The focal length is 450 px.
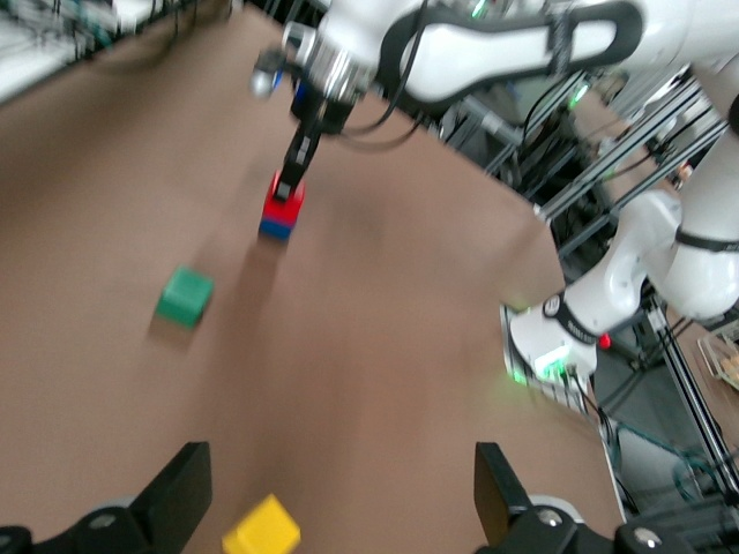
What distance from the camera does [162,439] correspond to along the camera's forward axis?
1.587ft

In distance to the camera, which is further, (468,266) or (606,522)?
(468,266)

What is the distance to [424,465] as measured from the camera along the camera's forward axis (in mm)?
653

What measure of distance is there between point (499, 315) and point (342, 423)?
52.5 cm

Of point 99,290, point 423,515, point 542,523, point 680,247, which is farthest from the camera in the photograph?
point 680,247

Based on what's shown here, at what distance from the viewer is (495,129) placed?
204.3 cm

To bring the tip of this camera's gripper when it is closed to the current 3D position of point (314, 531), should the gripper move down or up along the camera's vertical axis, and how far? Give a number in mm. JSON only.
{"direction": "down", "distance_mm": 226}

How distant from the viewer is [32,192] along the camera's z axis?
570mm

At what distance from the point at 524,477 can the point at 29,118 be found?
942mm

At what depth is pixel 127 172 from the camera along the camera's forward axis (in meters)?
0.674

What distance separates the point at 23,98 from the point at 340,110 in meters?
0.477

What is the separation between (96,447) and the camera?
1.463ft

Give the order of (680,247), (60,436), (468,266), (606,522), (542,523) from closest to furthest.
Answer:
(542,523) → (60,436) → (680,247) → (606,522) → (468,266)

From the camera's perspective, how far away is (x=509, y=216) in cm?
138.7

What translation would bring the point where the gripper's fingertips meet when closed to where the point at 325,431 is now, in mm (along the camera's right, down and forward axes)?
(-54, 137, 434)

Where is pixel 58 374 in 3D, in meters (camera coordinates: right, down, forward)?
(-0.331, 0.097, 0.466)

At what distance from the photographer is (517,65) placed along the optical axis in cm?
49.3

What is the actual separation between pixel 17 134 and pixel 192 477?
0.693 meters

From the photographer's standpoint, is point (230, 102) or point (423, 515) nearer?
point (423, 515)

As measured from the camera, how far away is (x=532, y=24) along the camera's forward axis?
18.71 inches

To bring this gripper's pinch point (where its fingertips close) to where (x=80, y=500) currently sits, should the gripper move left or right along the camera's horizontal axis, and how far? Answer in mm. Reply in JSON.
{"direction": "left", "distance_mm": 264}

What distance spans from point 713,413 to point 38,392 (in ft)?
4.617

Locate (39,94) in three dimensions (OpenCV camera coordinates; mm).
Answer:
(-504, -285, 671)

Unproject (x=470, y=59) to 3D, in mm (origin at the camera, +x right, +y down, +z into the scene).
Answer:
(106, -244, 487)

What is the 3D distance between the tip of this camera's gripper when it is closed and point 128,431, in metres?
0.407

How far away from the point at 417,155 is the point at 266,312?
0.792 m

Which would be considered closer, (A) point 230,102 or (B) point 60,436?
(B) point 60,436
